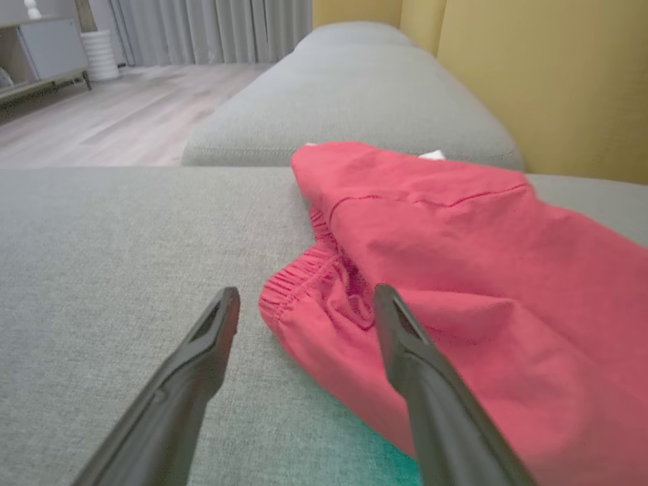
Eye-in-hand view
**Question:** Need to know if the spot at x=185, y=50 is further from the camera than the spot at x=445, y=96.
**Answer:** Yes

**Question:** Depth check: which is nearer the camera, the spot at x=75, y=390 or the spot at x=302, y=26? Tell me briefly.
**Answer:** The spot at x=75, y=390 is closer.

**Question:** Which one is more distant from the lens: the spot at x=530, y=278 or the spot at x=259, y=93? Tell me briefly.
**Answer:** My answer is the spot at x=259, y=93.

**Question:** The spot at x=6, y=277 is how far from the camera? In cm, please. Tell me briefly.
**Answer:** The depth is 19.1 centimeters.

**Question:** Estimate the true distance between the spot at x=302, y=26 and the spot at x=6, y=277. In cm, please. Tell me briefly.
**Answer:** Roughly 352.4 centimeters.

